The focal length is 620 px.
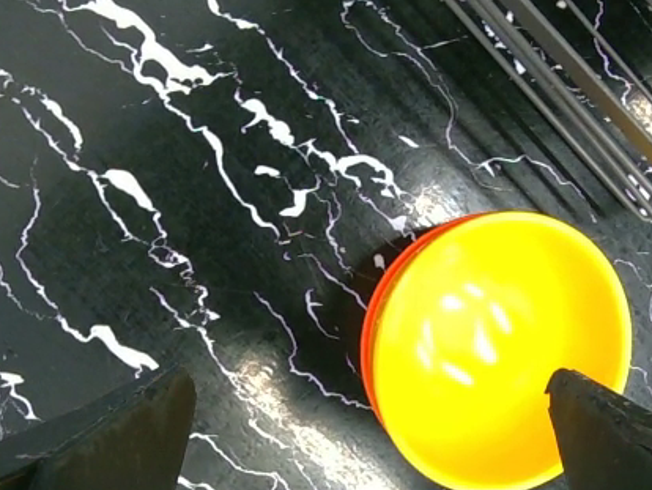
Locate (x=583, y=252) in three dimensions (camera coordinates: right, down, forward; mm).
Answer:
(102, 3, 235)

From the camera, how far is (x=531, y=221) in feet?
0.746

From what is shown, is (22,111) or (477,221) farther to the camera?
(22,111)

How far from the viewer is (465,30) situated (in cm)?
30.2

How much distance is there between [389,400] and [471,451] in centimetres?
4.5

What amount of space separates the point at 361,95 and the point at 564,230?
0.121 m

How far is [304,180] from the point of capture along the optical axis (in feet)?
0.985

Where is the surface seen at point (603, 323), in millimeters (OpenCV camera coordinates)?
(116, 33, 244)

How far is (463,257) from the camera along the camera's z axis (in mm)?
251

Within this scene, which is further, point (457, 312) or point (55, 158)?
point (55, 158)

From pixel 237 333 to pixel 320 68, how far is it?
13.2cm

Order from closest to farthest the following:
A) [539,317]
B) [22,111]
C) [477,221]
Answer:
1. [477,221]
2. [539,317]
3. [22,111]

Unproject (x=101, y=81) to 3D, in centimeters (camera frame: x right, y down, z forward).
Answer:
(-10.2, -7.4, 29.9)

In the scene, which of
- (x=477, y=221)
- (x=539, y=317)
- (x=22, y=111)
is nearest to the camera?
(x=477, y=221)

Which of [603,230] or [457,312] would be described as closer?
[457,312]

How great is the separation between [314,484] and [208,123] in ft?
0.598

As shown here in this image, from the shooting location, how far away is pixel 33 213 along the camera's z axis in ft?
0.976

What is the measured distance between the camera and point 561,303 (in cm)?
25.4

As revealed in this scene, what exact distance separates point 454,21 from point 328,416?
20.2cm

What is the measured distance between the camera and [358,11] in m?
0.301

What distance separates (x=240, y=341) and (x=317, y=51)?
0.143 metres

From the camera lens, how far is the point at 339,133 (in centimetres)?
30.1

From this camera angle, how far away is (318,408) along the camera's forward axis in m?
0.299
